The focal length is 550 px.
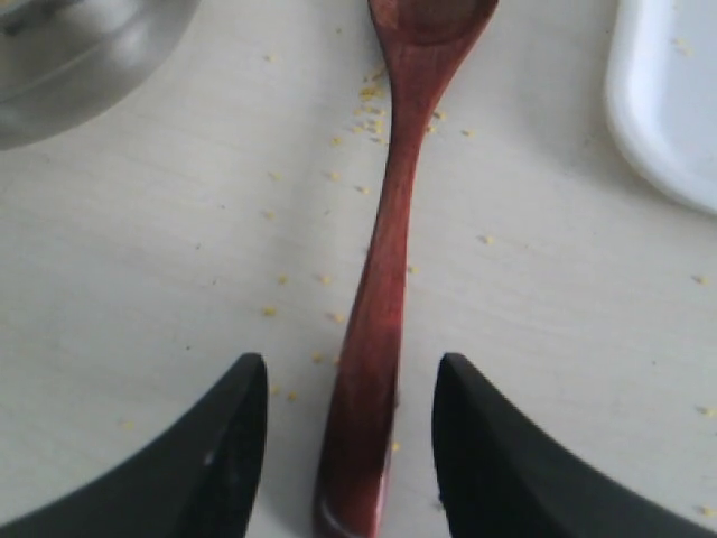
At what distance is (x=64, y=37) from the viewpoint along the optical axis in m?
0.104

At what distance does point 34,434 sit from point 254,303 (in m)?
0.060

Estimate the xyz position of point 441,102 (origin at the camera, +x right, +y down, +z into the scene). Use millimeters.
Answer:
(26, -42, 164)

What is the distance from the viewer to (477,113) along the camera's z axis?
0.535 feet

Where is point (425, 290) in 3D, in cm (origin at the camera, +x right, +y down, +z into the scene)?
(1.8, 1.2, 14.6)

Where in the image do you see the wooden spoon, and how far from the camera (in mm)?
[380, 280], 142 mm

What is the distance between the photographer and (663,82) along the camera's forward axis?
16.3 centimetres

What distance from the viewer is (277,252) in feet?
0.489

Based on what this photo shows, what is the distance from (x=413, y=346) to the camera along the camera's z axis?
5.56 inches

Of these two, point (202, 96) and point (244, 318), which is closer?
point (244, 318)

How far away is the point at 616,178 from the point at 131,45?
0.425ft

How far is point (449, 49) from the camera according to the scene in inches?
6.39

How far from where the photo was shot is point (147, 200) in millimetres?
154

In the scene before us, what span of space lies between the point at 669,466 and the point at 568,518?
8.8cm

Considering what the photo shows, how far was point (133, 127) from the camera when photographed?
16.1cm

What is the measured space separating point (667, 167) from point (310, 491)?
0.406ft

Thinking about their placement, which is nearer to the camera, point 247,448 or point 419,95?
point 247,448

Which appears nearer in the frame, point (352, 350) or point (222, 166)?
point (352, 350)
